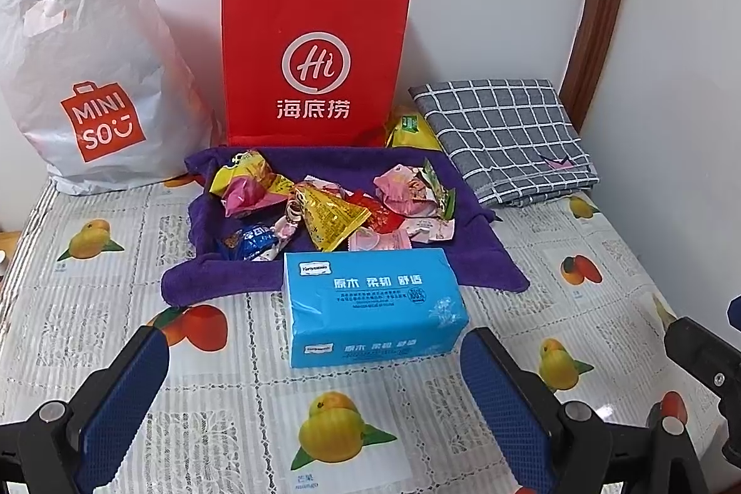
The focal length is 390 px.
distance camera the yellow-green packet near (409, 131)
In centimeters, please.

55.4

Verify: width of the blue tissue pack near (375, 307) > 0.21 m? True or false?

False.

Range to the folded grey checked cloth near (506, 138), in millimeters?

574

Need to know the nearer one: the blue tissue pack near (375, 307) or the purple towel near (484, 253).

blue tissue pack

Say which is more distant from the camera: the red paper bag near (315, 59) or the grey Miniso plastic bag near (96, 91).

red paper bag

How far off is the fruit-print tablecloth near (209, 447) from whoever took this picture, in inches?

10.2

